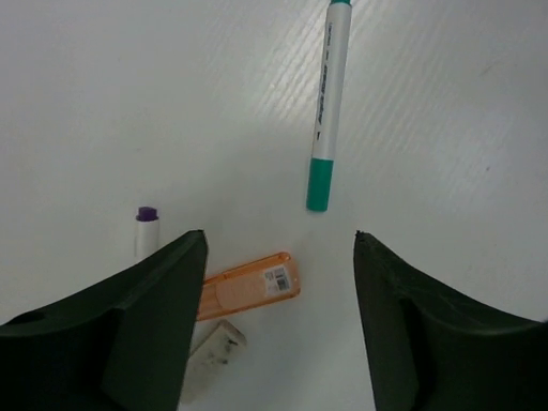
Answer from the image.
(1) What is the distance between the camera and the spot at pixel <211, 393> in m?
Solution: 0.268 m
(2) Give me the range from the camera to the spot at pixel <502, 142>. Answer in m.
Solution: 0.241 m
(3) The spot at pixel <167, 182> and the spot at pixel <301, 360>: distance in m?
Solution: 0.136 m
